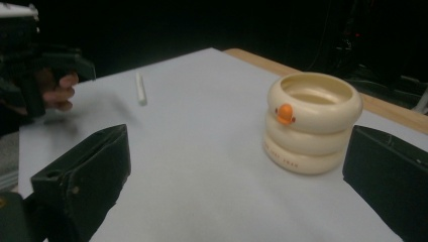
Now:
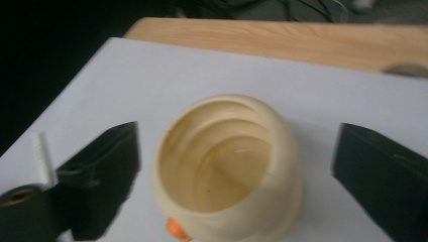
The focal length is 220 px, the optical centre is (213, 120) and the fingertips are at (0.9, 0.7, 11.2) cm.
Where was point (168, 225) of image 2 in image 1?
[282, 107]
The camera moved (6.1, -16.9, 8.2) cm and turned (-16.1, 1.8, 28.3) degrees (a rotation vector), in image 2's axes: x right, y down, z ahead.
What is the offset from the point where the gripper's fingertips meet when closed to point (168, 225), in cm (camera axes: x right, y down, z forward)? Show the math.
In image 1: (282, 107)
Lens distortion: small
With the camera's turn undone = (282, 107) rotated by (16.1, -1.8, -28.3) degrees = (249, 12)
Shift in y = 12 - 225 = -213 px
Pixels from centre = 12 - 120 = -108 px
Depth = (focal length * move down - pixels from centre * move ahead) / shift = (220 * (-16.9) - (-108) * 8.2) / (-213) = (-3718 - (-885.6)) / (-213) = -2832.4 / (-213) = 13.3 cm
Right of the camera = (x - centre x) * depth / focal length = (168 - 213) * 13.3 / 220 = -2.7 cm
Down from the camera = (y - centre y) * depth / focal length = (225 - 120) * 13.3 / 220 = 6.3 cm
From the fingertips = (right, down, depth) - fingertips = (-2.7, 6.3, 13.3) - (0.9, 0.7, 11.2) = (-3.6, 5.6, 2.1) cm
Would the fingertips close on that exact spot? no
